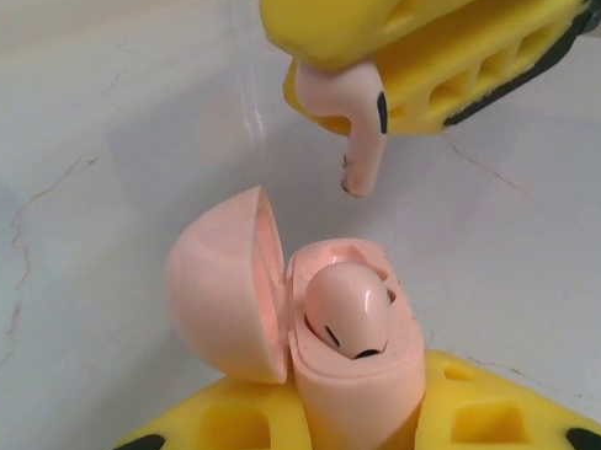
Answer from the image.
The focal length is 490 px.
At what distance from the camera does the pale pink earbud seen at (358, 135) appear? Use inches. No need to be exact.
Around 3 inches
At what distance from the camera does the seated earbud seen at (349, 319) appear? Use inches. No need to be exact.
Around 3 inches
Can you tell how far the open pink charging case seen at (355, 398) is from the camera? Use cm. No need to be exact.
Around 7 centimetres
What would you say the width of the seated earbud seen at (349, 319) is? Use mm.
Around 13 millimetres
